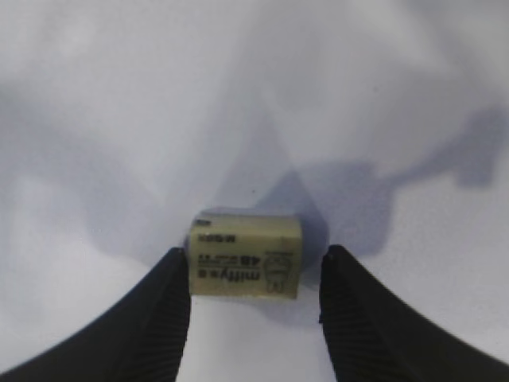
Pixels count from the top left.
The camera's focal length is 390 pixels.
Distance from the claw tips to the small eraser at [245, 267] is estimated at 0.010 meters.
